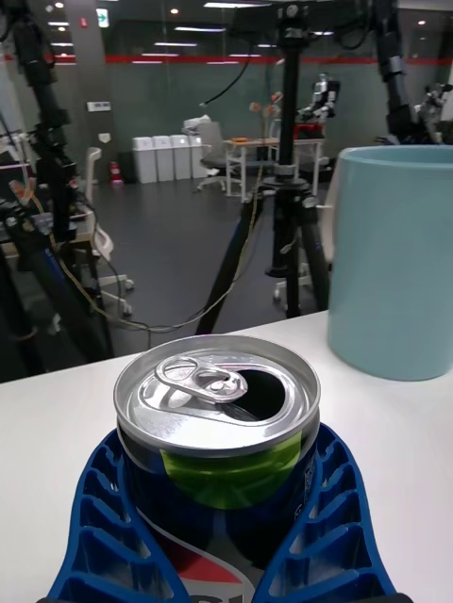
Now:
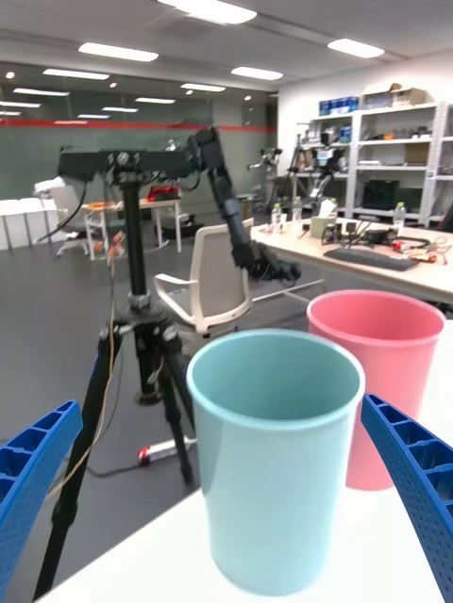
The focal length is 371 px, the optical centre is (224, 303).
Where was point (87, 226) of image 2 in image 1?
[227, 163]
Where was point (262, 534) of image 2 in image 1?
[388, 301]
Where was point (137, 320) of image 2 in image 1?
[280, 187]
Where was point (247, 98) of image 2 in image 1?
[421, 23]
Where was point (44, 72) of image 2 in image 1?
[205, 4]
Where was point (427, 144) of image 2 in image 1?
out of view
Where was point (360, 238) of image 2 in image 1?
out of view
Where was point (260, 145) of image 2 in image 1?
[426, 82]
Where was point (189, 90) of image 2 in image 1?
hidden
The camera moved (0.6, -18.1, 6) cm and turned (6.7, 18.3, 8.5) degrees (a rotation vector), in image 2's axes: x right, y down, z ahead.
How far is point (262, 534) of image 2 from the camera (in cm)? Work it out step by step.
Match in image 1: (388, 301)
Lens distortion: small
Without the rotation = (388, 301) rotated by (-6.7, -18.3, -8.5) degrees = (262, 329)
Shift in y = 329 - 534 = -205 px
Pixels from centre = 329 - 303 = 26 px
Depth = (focal length * move down - pixels from centre * move ahead) / shift = (371 * (-18.1) - 26 * 6) / (-205) = (-6715.1 - 156) / (-205) = -6871.1 / (-205) = 33.5 cm
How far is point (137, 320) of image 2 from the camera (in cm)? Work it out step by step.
Match in image 1: (280, 187)
Lens distortion: small
Without the rotation = (280, 187) rotated by (-6.7, -18.3, -8.5) degrees = (147, 234)
Shift in y = 234 - 320 = -86 px
Pixels from centre = 234 - 303 = -69 px
Depth = (focal length * move down - pixels from centre * move ahead) / shift = (371 * (-18.1) - (-69) * 6) / (-86) = (-6715.1 - (-414)) / (-86) = -6301.1 / (-86) = 73.3 cm
